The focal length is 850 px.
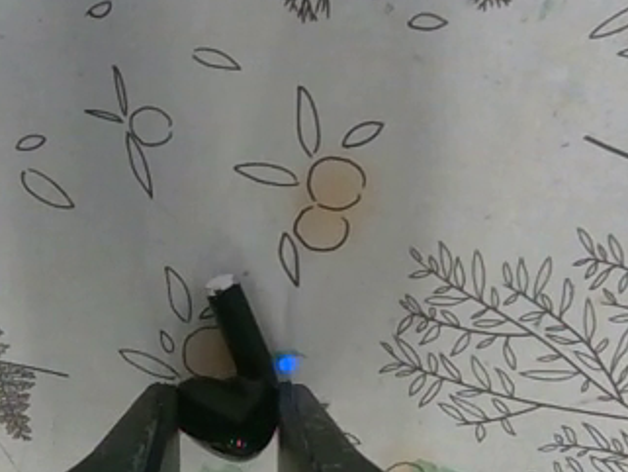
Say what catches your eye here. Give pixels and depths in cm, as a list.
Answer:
- black earbud (241, 349): 14.6 cm

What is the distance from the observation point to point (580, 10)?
0.136 meters

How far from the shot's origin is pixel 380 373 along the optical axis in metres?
0.152

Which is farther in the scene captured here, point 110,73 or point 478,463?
point 478,463

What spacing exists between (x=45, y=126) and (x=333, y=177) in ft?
0.157

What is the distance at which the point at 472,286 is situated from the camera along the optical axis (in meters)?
0.148

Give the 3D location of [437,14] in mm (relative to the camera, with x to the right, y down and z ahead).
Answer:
(18, -34, 135)

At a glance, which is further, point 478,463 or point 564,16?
point 478,463

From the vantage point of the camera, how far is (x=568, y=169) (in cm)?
14.3

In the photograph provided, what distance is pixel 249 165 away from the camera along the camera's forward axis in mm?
140

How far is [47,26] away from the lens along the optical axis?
0.132 m

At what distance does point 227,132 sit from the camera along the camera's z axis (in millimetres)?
138

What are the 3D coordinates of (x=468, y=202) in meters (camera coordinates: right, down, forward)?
(0.025, -0.005, 0.144)

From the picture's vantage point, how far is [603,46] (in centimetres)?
13.7
